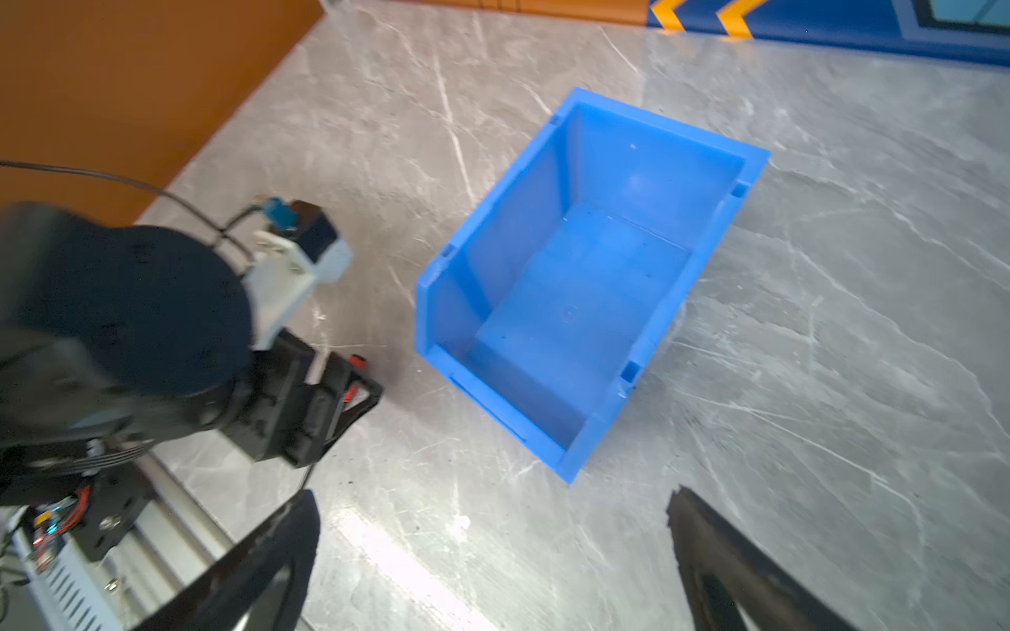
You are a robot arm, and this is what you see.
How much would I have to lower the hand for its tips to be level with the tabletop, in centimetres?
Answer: Around 20.8 centimetres
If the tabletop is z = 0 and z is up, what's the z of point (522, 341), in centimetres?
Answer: Around 0.0 centimetres
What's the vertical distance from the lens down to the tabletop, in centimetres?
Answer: Around 31.3 centimetres
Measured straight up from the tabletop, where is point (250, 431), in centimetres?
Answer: Around 12.7 centimetres
